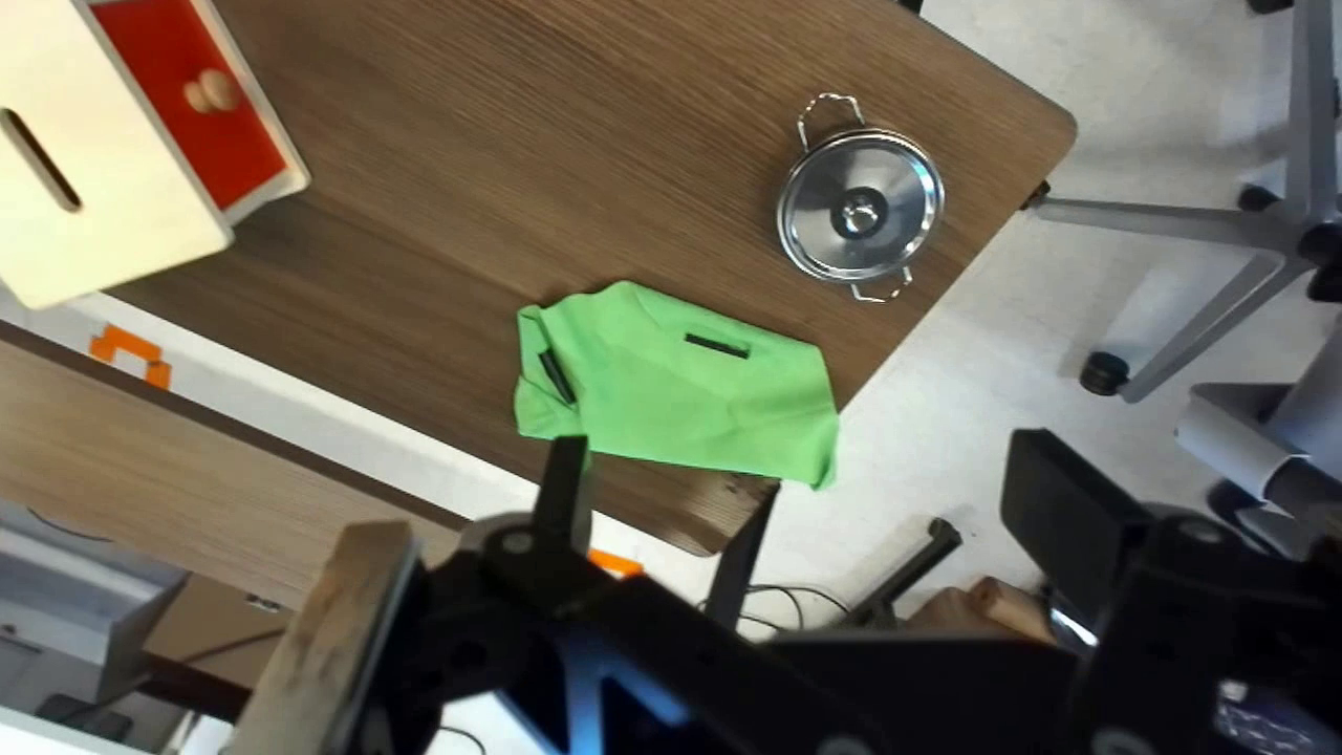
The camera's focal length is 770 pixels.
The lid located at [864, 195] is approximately 9 cm in width.
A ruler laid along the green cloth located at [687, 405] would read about 24 cm.
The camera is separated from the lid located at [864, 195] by 47 cm.
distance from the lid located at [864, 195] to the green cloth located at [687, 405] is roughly 21 cm
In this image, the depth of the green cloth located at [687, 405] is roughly 59 cm.
